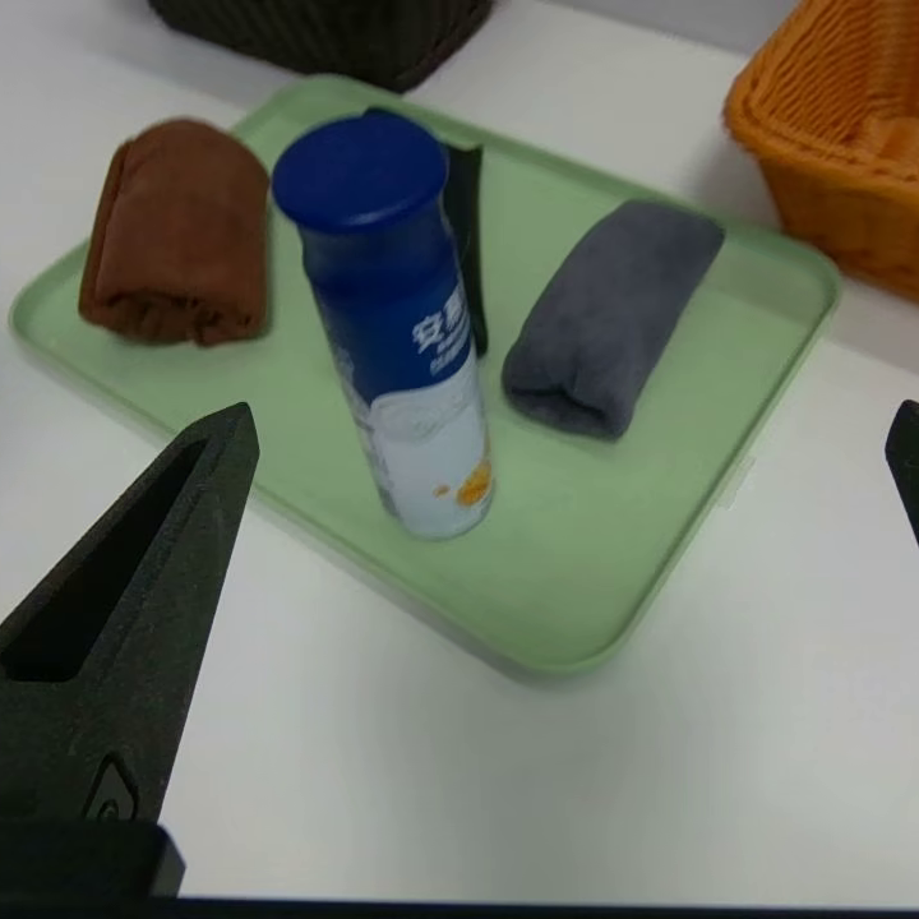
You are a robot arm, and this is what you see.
What is the maximum extent of the grey cloth? Use a full sentence. Taking its longest dimension, the grey cloth measures about 0.119 m.
will need to grip the grey cloth, how wide is it
Use a full sentence. A gripper closing on the grey cloth needs an opening of about 0.059 m.
The grey cloth is how far from the camera? Use a full sentence. The z-distance from the camera to the grey cloth is 0.362 m.
